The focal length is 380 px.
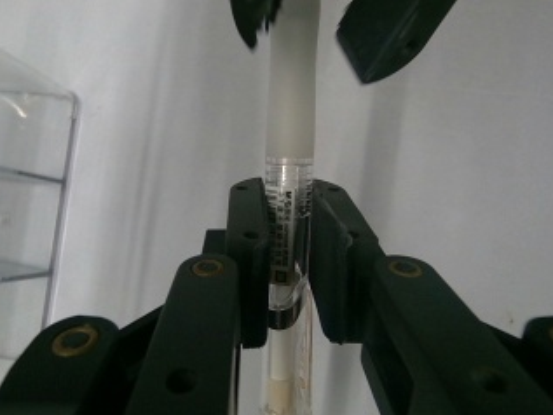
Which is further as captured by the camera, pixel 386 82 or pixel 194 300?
pixel 386 82

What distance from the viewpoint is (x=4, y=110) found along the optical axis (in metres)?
0.175

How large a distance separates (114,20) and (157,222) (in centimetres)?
9.8

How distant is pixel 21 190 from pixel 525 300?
222 millimetres

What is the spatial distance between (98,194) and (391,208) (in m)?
0.129

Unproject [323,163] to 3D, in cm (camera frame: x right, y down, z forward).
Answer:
(2.0, -1.9, 16.1)

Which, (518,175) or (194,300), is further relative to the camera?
(518,175)

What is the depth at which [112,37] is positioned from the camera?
173mm

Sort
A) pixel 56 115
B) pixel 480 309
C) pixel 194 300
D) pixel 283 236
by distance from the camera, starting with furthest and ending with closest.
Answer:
pixel 56 115
pixel 480 309
pixel 283 236
pixel 194 300

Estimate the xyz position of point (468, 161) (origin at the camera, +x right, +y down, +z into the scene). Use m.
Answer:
(0.077, -0.019, 0.155)

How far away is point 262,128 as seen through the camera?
0.164 meters

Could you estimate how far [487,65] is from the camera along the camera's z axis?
0.157 meters

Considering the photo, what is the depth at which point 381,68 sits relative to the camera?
0.085 meters

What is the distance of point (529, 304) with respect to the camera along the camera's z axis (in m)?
0.150

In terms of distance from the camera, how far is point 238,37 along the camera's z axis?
6.61 inches

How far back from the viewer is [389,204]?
15.7cm

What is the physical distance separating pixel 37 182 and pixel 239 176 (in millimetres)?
96

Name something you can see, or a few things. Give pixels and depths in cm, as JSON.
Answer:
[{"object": "pen", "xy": [290, 129], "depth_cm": 8.1}]
